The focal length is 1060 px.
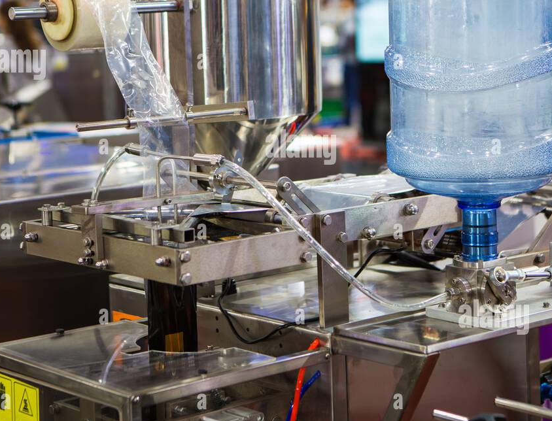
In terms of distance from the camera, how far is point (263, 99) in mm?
2183

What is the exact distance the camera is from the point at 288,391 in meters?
2.00

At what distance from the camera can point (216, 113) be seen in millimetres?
1997

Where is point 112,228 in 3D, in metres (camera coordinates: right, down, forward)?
(-0.29, 0.03, 1.91)

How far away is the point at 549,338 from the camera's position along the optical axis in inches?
137

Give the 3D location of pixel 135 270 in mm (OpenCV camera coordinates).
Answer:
(-242, 103, 1825)

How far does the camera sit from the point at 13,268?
8.88 feet

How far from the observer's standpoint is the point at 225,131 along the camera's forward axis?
2.21 meters

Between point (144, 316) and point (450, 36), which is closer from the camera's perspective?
point (450, 36)

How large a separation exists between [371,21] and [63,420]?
8631mm

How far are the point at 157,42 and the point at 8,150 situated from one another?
5.65ft

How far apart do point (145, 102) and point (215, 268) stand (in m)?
0.39

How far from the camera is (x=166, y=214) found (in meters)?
1.94

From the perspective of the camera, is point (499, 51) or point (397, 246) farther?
point (397, 246)

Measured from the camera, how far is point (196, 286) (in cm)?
215

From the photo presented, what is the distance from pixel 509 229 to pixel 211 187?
2.29 ft

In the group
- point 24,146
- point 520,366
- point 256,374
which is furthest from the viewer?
point 24,146

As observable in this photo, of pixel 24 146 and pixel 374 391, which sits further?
pixel 24 146

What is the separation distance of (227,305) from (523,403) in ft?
2.17

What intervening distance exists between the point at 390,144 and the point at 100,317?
1.16 metres

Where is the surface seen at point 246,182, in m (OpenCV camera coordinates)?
(-0.05, -0.05, 1.90)

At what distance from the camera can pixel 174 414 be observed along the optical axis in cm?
187

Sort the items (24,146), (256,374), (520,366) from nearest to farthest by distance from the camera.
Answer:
(256,374), (520,366), (24,146)
